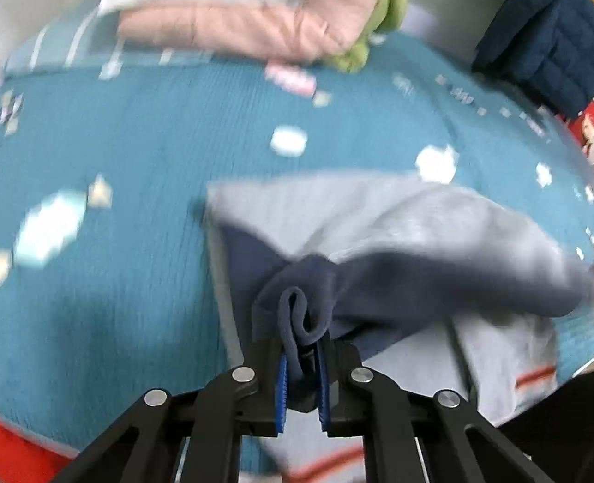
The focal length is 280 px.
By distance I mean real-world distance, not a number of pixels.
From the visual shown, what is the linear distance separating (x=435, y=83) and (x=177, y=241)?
733mm

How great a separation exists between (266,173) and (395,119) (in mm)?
268

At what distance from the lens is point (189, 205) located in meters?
0.241

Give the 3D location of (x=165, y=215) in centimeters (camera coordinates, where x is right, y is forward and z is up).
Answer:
(-11.6, 23.0, 2.3)

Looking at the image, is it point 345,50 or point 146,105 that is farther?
point 345,50

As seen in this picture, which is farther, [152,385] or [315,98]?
[315,98]

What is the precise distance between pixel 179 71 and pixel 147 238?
0.306 m

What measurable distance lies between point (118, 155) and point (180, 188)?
9.4 centimetres

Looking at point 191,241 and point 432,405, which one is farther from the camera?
point 191,241

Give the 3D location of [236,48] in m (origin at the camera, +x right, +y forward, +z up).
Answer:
(-0.102, 0.384, 0.325)

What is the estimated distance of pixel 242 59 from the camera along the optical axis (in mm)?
411

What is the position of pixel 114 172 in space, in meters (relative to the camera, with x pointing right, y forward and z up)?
(-0.188, 0.239, 0.072)

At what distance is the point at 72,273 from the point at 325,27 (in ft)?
1.603

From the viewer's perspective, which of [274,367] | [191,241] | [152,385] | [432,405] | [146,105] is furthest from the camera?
[146,105]

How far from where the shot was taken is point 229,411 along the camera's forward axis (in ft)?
0.195

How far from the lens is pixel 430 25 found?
0.767m

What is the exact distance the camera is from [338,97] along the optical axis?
1.331 ft

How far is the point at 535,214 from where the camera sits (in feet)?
1.321

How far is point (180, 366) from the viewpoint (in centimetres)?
17.2

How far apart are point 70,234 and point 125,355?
125 mm

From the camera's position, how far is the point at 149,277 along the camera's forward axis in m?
0.199

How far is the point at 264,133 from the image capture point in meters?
0.316

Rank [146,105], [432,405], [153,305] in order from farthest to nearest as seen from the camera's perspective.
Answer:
[146,105] > [153,305] > [432,405]
